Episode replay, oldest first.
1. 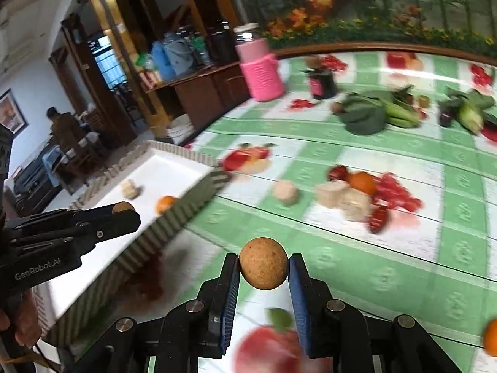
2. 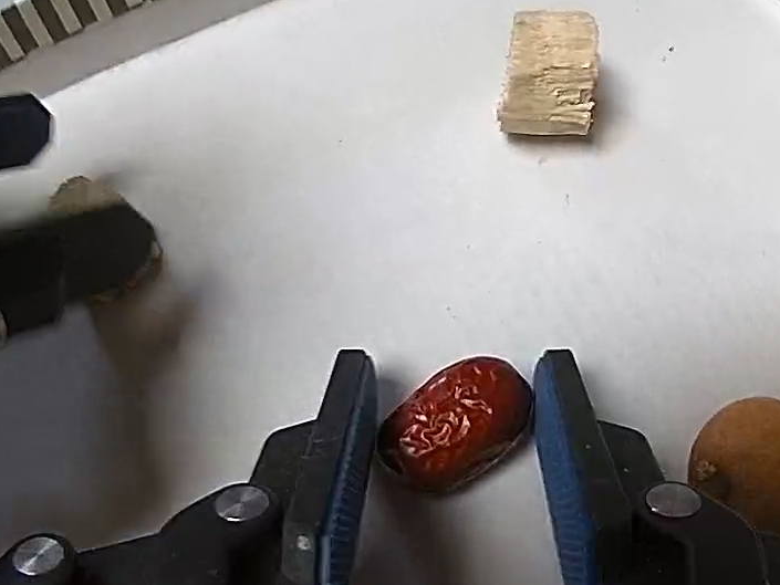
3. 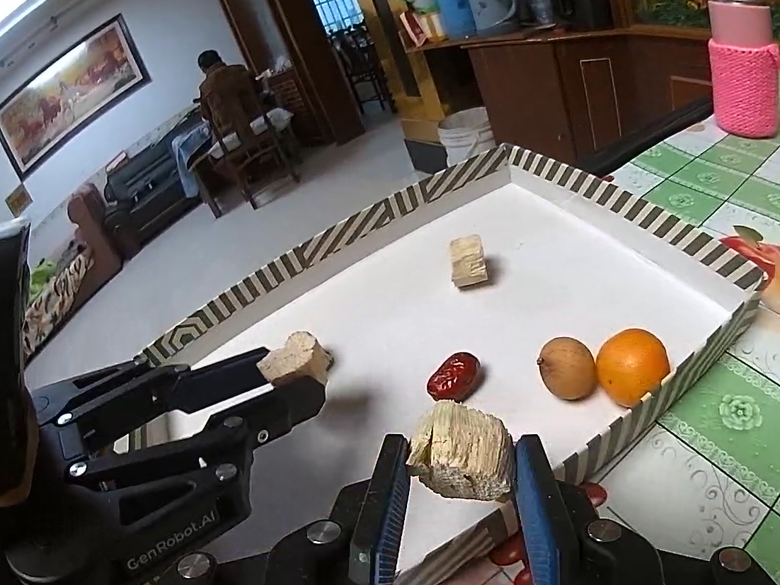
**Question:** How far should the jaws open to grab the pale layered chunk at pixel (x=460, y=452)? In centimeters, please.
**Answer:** Roughly 2.8 cm

